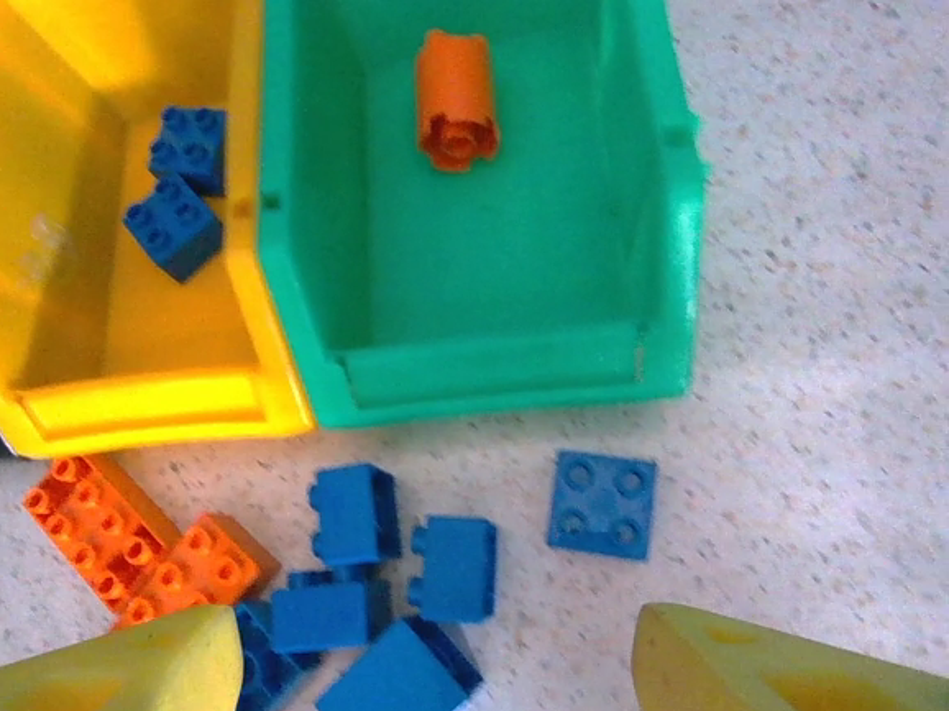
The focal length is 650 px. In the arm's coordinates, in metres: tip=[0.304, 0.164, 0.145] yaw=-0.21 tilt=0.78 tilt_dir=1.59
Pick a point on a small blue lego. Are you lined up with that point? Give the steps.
Small blue lego: at (605, 493)
Where the gripper would land if lowered straight down: (521, 615)
Gap right in the picture ~ 0.030 m
Gap up in the picture ~ 0.037 m
Picture right, in the arm's axes = (cos(yaw), sin(yaw)) = (cos(-0.21), sin(-0.21)) = (0.978, -0.208)
Picture up, in the arm's axes = (-sin(yaw), cos(yaw)) = (0.208, 0.978)
Move = gap right * picture right + gap up * picture up = 0.030 * (0.978, -0.208) + 0.037 * (0.208, 0.978) = (0.037, 0.030) m
New position = tip + move = (0.304, 0.164) + (0.037, 0.030) = (0.341, 0.194) m
Length of the move = sqrt(0.037**2 + 0.030**2) = 0.048 m
Lined up (within 0.02 m)? 0.048 >= 0.02, so no
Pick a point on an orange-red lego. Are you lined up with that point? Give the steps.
Orange-red lego: at (112, 532)
Where the gripper would land if lowered straight down: (521, 615)
Gap right in the picture ~ -0.146 m
Gap up in the picture ~ 0.028 m
Picture right, in the arm's axes = (cos(yaw), sin(yaw)) = (cos(-0.21), sin(-0.21)) = (0.978, -0.208)
Picture up, in the arm's axes = (-sin(yaw), cos(yaw)) = (0.208, 0.978)
Move = gap right * picture right + gap up * picture up = -0.146 * (0.978, -0.208) + 0.028 * (0.208, 0.978) = (-0.137, 0.058) m
New position = tip + move = (0.304, 0.164) + (-0.137, 0.058) = (0.167, 0.222) m
Length of the move = sqrt((-0.137)**2 + 0.058**2) = 0.149 m
Lined up (within 0.02 m)? 0.149 >= 0.02, so no
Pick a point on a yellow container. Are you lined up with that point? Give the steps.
Yellow container: at (86, 353)
Where the gripper would land if lowered straight down: (521, 615)
Gap right in the picture ~ -0.173 m
Gap up in the picture ~ 0.103 m
Picture right, in the arm's axes = (cos(yaw), sin(yaw)) = (cos(-0.21), sin(-0.21)) = (0.978, -0.208)
Picture up, in the arm's axes = (-sin(yaw), cos(yaw)) = (0.208, 0.978)
Move = gap right * picture right + gap up * picture up = -0.173 * (0.978, -0.208) + 0.103 * (0.208, 0.978) = (-0.148, 0.137) m
New position = tip + move = (0.304, 0.164) + (-0.148, 0.137) = (0.156, 0.301) m
Length of the move = sqrt((-0.148)**2 + 0.137**2) = 0.202 m
Lined up (within 0.02 m)? 0.202 >= 0.02, so no
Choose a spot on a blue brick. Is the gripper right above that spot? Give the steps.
Blue brick: at (173, 225)
Where the gripper would land if lowered straight down: (521, 615)
Gap right in the picture ~ -0.133 m
Gap up in the picture ~ 0.152 m
Picture right, in the arm's axes = (cos(yaw), sin(yaw)) = (cos(-0.21), sin(-0.21)) = (0.978, -0.208)
Picture up, in the arm's axes = (-sin(yaw), cos(yaw)) = (0.208, 0.978)
Move = gap right * picture right + gap up * picture up = -0.133 * (0.978, -0.208) + 0.152 * (0.208, 0.978) = (-0.098, 0.176) m
New position = tip + move = (0.304, 0.164) + (-0.098, 0.176) = (0.206, 0.340) m
Length of the move = sqrt((-0.098)**2 + 0.176**2) = 0.201 m
Lined up (within 0.02 m)? 0.201 >= 0.02, so no
